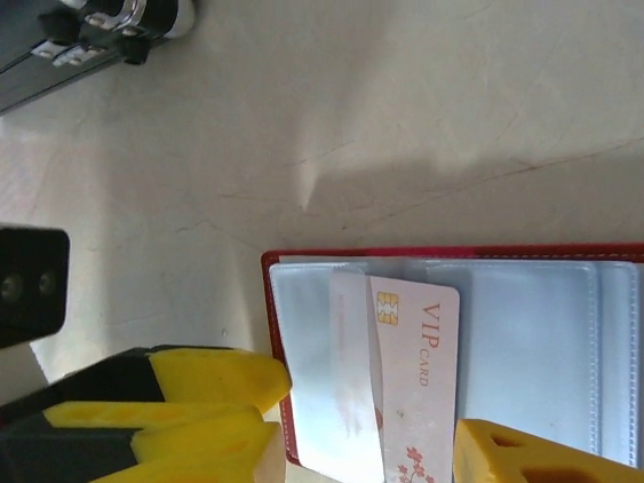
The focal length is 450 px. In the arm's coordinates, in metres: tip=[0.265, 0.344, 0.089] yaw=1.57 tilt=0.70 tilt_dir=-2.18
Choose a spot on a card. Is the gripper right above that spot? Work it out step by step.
Card: at (415, 314)
Going straight down, the gripper lands at: (483, 367)
Offset right in the picture ≈ -0.024 m
Offset up in the picture ≈ 0.016 m
Picture right, in the arm's axes = (cos(yaw), sin(yaw)) = (cos(1.57), sin(1.57)) = (0.001, 1.000)
Picture up, in the arm's axes = (-sin(yaw), cos(yaw)) = (-1.000, 0.001)
Move = offset right × picture right + offset up × picture up = -0.024 × (0.001, 1.000) + 0.016 × (-1.000, 0.001) = (-0.016, -0.024) m
New position = tip + move = (0.265, 0.344) + (-0.016, -0.024) = (0.249, 0.320) m
Distance to move = √((-0.016)² + (-0.024)²) = 0.029 m
Lined up (within 0.02 m)? 0.029 ≥ 0.02, so no
